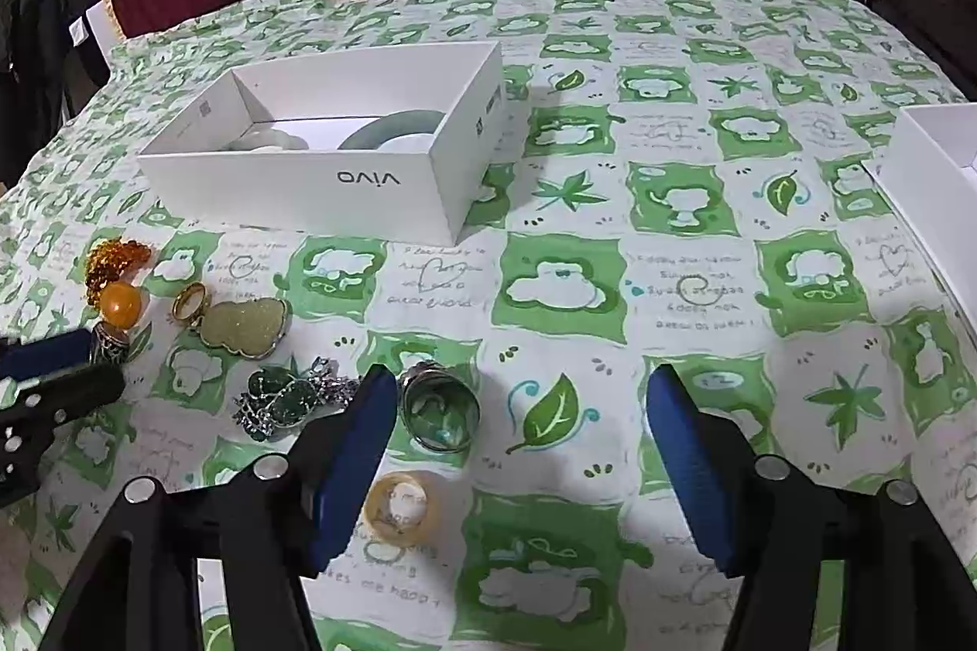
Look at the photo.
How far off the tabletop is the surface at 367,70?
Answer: The surface at 367,70 is 29 millimeters above the tabletop.
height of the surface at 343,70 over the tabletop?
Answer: Measured up from the tabletop, the surface at 343,70 is at 31 millimeters.
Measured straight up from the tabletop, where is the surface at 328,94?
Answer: Measured up from the tabletop, the surface at 328,94 is at 15 millimeters.
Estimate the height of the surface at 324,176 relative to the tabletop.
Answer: Measured up from the tabletop, the surface at 324,176 is at 32 millimeters.
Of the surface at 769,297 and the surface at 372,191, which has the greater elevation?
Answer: Of the surface at 769,297 and the surface at 372,191, the surface at 372,191 is higher.
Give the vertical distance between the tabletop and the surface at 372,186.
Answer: Relative to the tabletop, the height of the surface at 372,186 is 28 millimeters.
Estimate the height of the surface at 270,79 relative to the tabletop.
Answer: The surface at 270,79 is 30 millimeters above the tabletop.
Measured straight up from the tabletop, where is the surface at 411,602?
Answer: Measured up from the tabletop, the surface at 411,602 is at 0 millimeters.
